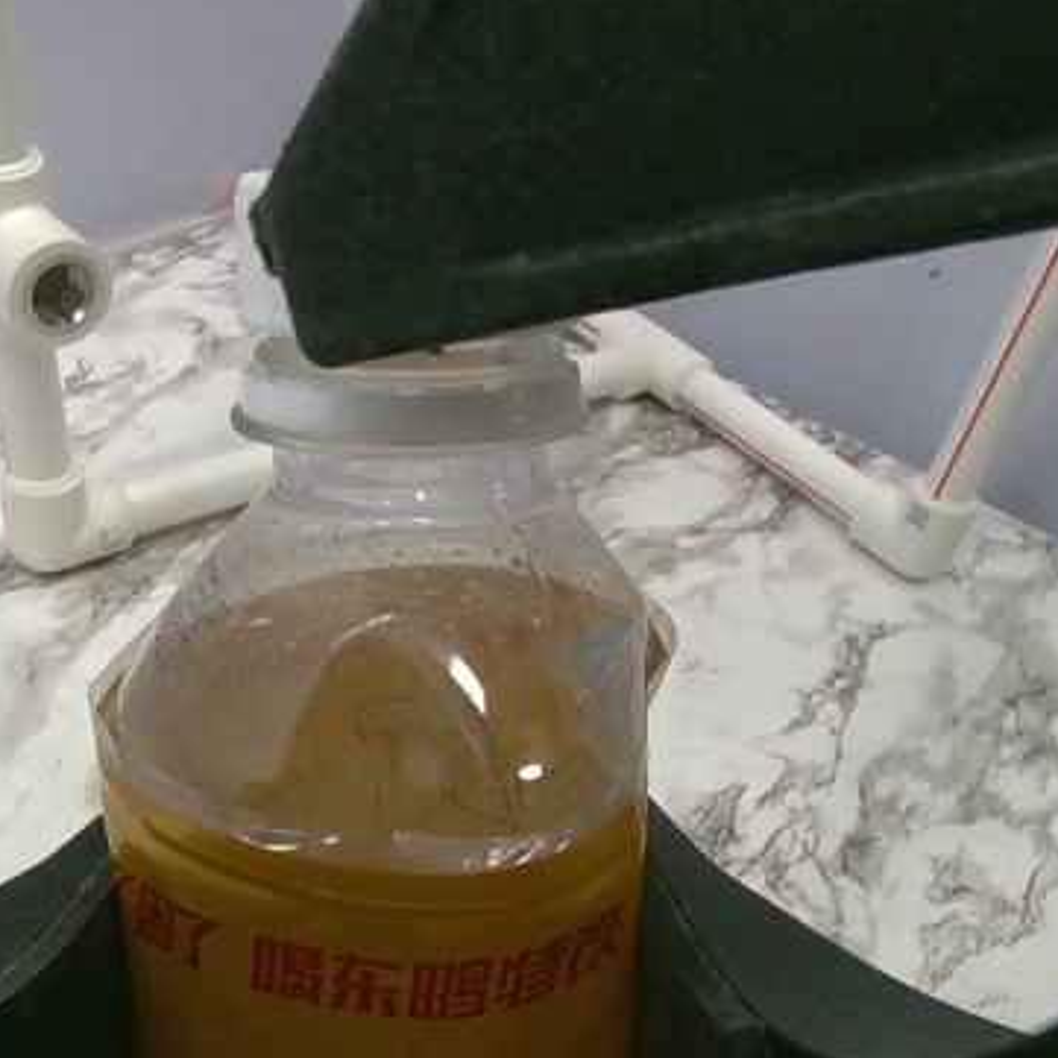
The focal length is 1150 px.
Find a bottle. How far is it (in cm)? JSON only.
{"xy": [373, 731], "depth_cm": 9.3}
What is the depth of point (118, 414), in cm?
58.8
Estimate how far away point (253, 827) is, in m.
0.091
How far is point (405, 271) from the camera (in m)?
0.070
